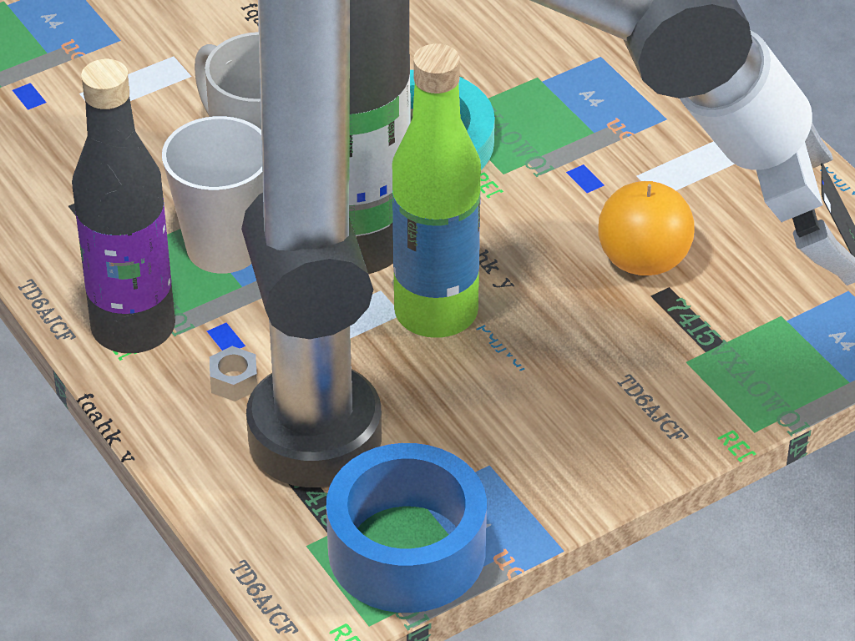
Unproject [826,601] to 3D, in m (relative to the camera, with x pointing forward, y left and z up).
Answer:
(2.483, -0.370, -0.261)

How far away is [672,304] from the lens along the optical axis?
1.909 m

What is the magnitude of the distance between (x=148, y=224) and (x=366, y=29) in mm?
198

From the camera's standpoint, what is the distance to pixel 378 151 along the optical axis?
1.850 meters

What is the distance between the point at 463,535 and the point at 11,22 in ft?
2.204

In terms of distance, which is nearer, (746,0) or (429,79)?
(429,79)

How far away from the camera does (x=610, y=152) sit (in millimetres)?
2022

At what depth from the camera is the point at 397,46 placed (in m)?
1.799

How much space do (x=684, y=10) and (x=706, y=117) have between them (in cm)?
11.6

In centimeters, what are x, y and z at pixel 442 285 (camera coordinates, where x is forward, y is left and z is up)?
(184.9, -1.1, 2.5)

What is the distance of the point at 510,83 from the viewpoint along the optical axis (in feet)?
6.814

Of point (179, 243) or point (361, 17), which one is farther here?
point (179, 243)

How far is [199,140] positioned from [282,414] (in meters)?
0.248

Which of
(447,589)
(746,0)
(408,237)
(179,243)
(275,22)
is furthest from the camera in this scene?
(746,0)

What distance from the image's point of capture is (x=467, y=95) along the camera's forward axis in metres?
2.031

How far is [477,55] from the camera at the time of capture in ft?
6.892

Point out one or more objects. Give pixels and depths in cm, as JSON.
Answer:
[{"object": "cup", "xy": [215, 188], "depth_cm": 185.7}, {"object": "bottle", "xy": [436, 204], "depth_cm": 179.4}]

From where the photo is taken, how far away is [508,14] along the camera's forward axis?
7.008 feet
